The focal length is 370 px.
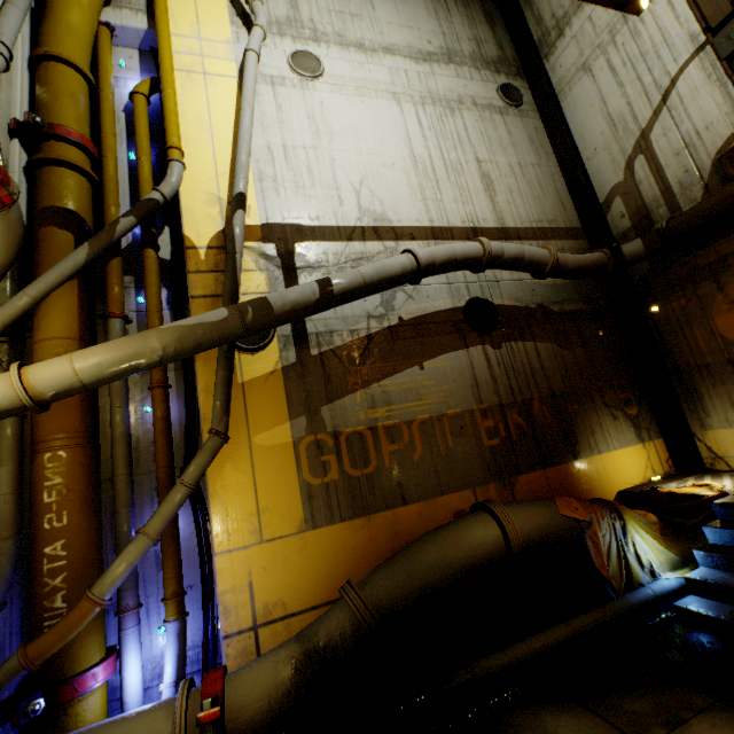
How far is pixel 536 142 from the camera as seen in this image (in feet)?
32.6

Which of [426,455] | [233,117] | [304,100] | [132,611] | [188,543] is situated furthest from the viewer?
[304,100]

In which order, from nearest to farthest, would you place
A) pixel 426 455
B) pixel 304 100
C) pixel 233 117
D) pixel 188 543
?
pixel 188 543, pixel 426 455, pixel 233 117, pixel 304 100

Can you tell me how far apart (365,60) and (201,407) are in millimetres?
9109

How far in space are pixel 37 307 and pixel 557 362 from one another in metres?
9.36

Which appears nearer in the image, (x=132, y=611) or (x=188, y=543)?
(x=132, y=611)

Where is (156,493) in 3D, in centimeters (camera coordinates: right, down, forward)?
(-323, 194, 562)

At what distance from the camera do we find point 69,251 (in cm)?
561

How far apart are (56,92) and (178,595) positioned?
8.33m

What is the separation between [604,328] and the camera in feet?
28.6

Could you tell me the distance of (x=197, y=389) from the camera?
5785 mm

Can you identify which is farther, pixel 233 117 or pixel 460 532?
pixel 233 117

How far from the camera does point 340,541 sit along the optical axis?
226 inches

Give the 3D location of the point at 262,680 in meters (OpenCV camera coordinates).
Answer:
(-1.15, 3.44, 4.03)

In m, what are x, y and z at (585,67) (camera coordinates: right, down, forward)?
(5.44, -7.46, 9.13)

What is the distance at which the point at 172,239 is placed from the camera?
6707mm

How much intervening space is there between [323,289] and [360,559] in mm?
4225

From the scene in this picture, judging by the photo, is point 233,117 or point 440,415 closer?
point 440,415

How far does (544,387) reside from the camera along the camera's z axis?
7.71 metres

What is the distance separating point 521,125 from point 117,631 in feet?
44.8

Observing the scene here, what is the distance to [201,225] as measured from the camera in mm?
6566

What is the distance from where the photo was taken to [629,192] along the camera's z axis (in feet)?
27.9

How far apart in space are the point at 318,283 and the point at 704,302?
25.5 feet
